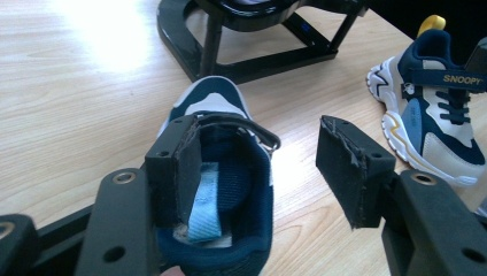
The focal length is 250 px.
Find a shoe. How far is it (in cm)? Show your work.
Position in the image: (422, 85)
Endpoints: (399, 55), (481, 174)
Size in pixels = √((481 - 399)² + (174 - 55)²) = 145 px
Real size ≈ 18.4 cm
Depth = focal length × real size / size in pixels = 250 × 18.4 / 145 = 31.7 cm
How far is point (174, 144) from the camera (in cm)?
8.2
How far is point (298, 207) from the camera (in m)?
0.240
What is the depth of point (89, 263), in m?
0.047
